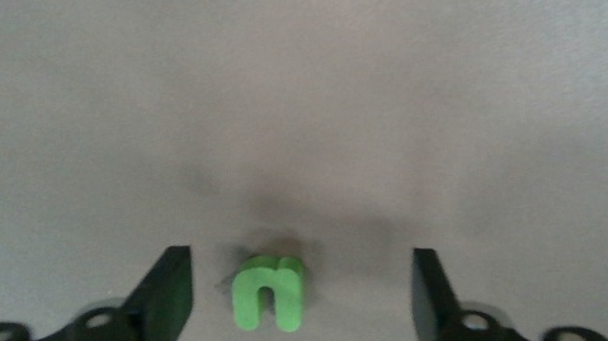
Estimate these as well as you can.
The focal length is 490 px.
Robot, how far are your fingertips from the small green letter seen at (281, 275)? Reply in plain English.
Measured from the fingertips, the small green letter seen at (281, 275) is 9 mm away.

